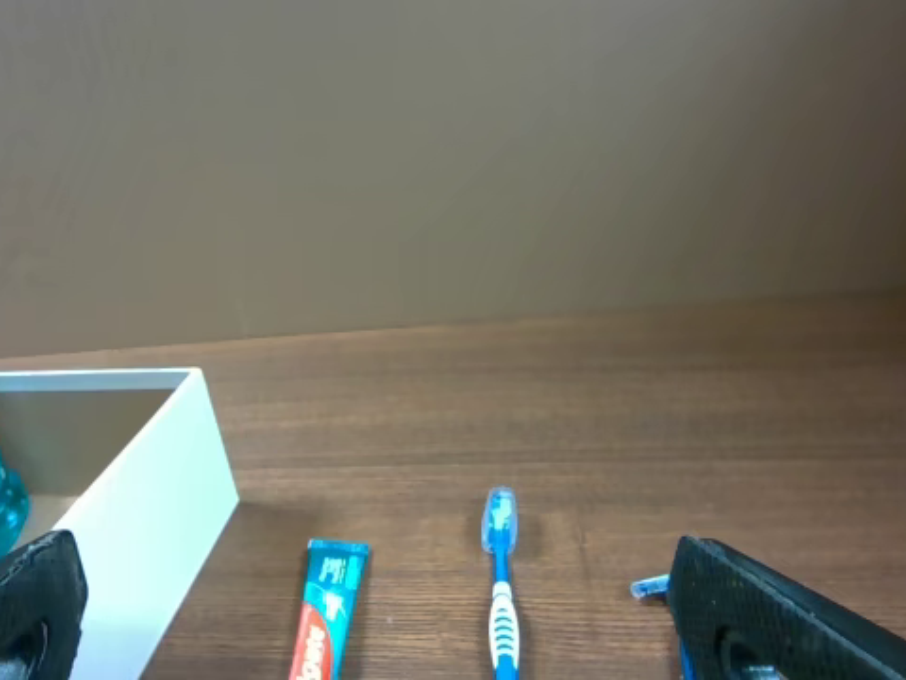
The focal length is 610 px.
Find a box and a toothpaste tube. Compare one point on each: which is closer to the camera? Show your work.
Box: pixel (106, 435), depth ≈ 38.6 cm
Toothpaste tube: pixel (336, 558), depth ≈ 33.6 cm
Depths: 33.6 < 38.6
Answer: toothpaste tube
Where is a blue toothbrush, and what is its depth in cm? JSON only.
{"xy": [501, 501], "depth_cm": 34.4}
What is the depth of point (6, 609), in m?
0.074
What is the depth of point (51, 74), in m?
0.541
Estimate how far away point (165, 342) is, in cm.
66.2
